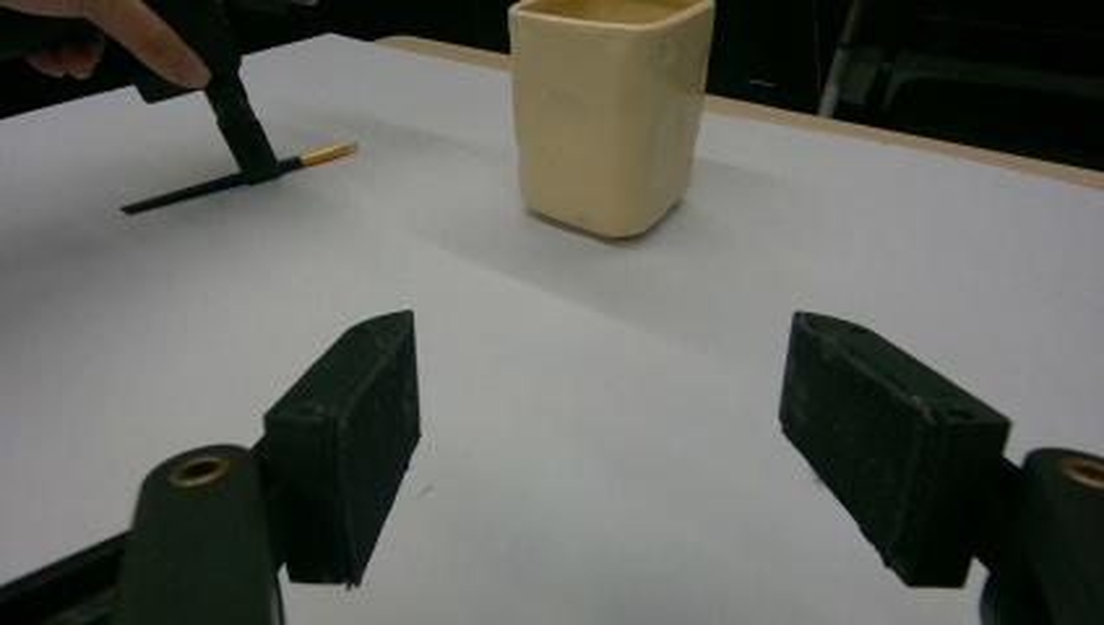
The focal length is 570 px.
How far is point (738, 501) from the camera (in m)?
0.190
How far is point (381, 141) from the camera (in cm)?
42.1
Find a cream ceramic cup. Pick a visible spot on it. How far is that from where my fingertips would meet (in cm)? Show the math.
Where the fingertips would meet: at (595, 344), depth ≈ 11.2 cm
Cream ceramic cup: at (610, 55), depth ≈ 24.3 cm
Forward = object depth − fingertip depth = 24.3 − 11.2 = 13.1 cm
Right of the fingertips ≈ 1.7 cm
Down from the fingertips ≈ -11.7 cm
Total distance = √(forward² + right² + down²) = √(13.1² + 1.7² + (-11.7)²) = 17.6 cm
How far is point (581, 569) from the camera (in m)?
0.174
